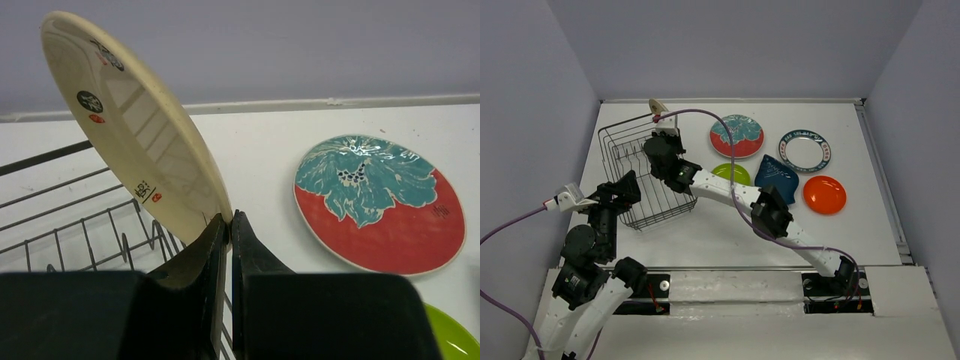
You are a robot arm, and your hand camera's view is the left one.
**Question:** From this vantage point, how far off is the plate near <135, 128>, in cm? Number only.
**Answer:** 19.3

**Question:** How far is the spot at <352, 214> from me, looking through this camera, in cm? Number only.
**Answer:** 37.5

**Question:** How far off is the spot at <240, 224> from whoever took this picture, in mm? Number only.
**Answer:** 126

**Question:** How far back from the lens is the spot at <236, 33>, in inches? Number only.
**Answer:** 16.8

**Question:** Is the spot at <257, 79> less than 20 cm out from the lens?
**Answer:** no

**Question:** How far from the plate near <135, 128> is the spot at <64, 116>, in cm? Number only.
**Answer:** 37.7

